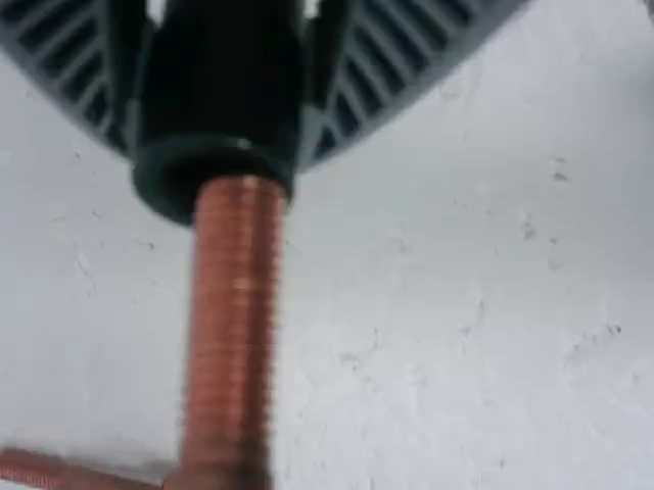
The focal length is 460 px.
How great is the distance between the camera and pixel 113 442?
0.689 feet

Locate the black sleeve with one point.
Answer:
(213, 164)
